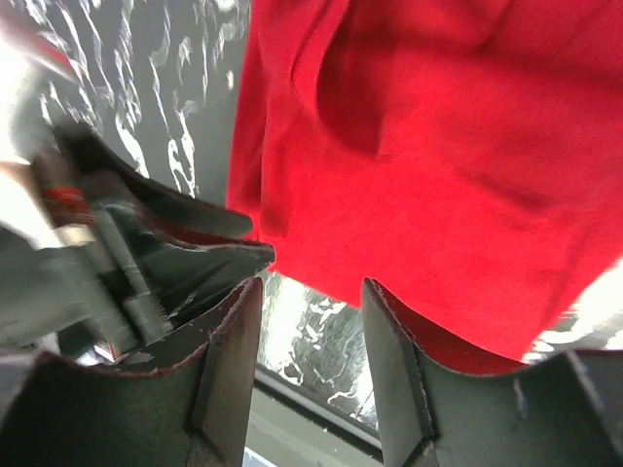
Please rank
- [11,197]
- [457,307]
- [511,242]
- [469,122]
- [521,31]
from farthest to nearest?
[457,307] → [511,242] → [469,122] → [521,31] → [11,197]

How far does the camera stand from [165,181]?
0.321m

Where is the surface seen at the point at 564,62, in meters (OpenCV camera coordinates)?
(0.111, -0.078, 0.168)

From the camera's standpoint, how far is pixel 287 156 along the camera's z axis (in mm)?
231

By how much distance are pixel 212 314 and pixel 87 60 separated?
0.959ft

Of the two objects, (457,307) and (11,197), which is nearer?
(11,197)

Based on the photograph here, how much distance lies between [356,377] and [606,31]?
0.286 metres

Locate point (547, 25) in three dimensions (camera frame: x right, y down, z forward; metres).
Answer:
(0.102, -0.093, 0.165)

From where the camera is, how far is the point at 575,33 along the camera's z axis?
0.533ft

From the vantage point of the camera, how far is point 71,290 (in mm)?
151

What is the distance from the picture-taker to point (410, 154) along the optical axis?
0.696ft

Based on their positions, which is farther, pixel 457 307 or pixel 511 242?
pixel 457 307

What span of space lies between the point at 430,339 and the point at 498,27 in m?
0.157

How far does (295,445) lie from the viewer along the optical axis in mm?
421

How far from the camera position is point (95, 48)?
0.945 feet

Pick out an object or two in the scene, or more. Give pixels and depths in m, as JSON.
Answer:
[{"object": "dark red t-shirt", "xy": [467, 146], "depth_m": 0.201}]

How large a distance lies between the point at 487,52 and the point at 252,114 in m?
0.142

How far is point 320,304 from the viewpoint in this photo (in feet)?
1.026
